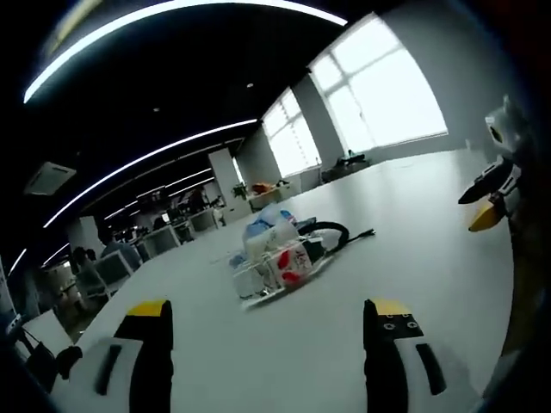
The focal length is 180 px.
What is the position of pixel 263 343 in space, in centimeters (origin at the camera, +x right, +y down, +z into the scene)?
(-1.1, 13.9, 16.6)

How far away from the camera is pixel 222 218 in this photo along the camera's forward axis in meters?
2.89

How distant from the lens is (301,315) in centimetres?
19.3

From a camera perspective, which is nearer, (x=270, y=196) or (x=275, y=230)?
(x=275, y=230)

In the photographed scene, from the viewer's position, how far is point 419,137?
4.828ft

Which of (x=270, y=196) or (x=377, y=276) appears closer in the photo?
(x=377, y=276)

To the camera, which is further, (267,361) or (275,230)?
(275,230)

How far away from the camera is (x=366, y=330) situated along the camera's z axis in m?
0.07

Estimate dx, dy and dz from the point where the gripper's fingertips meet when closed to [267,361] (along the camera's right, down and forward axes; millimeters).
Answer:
(-3, 92, 15)

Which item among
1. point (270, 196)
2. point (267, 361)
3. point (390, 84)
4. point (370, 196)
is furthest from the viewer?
point (270, 196)

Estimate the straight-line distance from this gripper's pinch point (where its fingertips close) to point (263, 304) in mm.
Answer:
139

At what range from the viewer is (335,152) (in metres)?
3.02

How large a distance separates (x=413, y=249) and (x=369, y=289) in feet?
0.34

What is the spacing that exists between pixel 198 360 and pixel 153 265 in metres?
0.80

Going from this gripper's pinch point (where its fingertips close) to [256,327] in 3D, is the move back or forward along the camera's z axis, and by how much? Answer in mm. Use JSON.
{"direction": "forward", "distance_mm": 72}

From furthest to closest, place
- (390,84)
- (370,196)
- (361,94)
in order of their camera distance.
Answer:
(361,94), (390,84), (370,196)

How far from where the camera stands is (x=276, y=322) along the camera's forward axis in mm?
195

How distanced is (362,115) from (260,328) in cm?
288.0

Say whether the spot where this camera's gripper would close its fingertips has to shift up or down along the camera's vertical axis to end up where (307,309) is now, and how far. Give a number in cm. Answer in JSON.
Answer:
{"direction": "down", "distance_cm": 6.1}

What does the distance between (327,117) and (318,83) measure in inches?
27.15

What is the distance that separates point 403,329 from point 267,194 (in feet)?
11.36

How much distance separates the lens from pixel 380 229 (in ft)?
1.06

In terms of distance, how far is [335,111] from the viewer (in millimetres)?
2593

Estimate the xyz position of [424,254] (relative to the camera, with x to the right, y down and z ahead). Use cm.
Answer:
(21.2, 5.1, 18.7)

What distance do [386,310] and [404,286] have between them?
0.408 feet

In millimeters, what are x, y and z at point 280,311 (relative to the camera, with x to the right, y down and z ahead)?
(9, 121, 215)

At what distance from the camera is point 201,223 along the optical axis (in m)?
2.85
